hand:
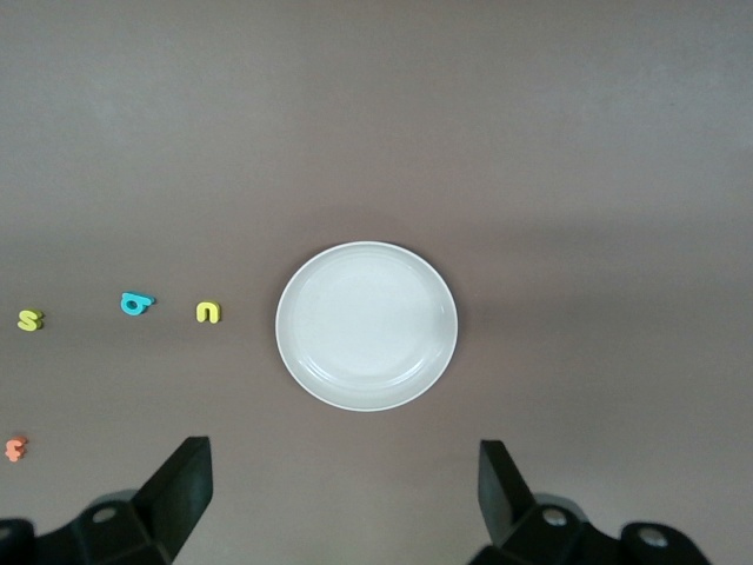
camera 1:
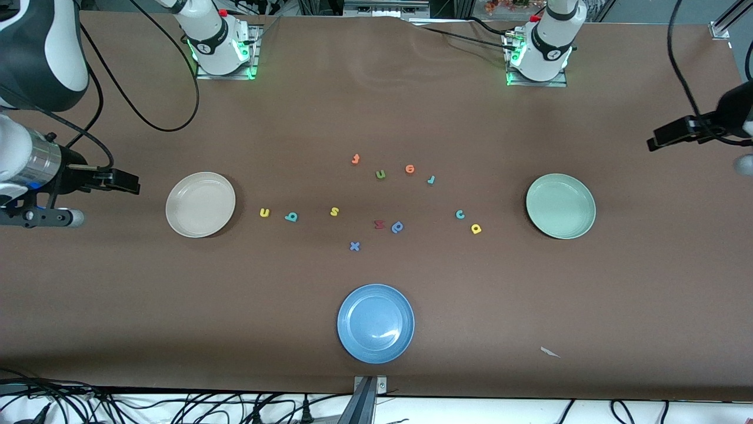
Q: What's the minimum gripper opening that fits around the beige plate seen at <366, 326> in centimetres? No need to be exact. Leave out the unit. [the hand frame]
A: 20
